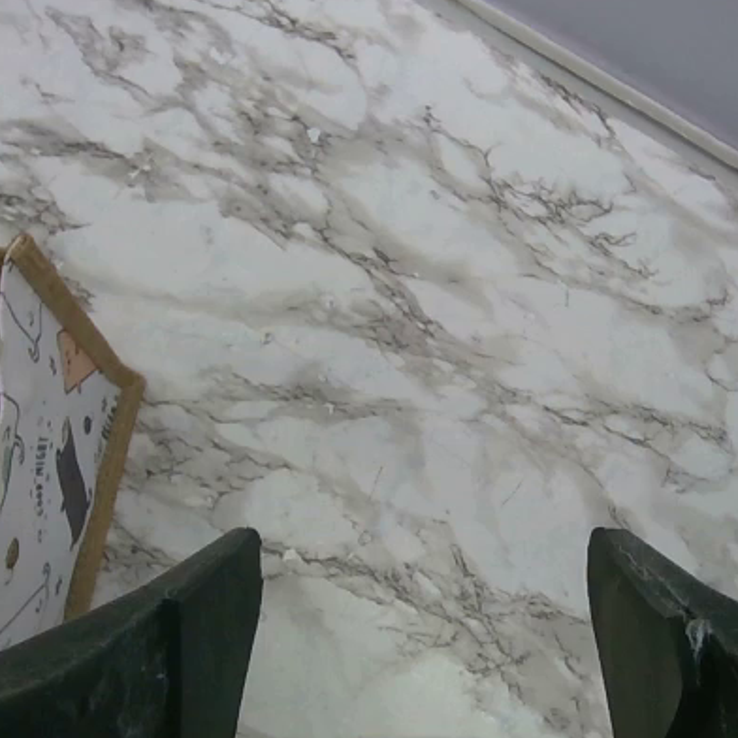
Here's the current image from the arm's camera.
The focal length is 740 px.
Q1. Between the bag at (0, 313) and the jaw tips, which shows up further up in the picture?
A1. In the picture, the bag at (0, 313) appears further up.

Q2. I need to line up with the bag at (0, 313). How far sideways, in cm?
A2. Looks like 15.8 cm to the left.

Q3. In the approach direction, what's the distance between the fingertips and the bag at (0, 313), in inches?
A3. Estimated 5.1 in.

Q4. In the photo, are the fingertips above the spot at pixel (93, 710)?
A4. Yes.

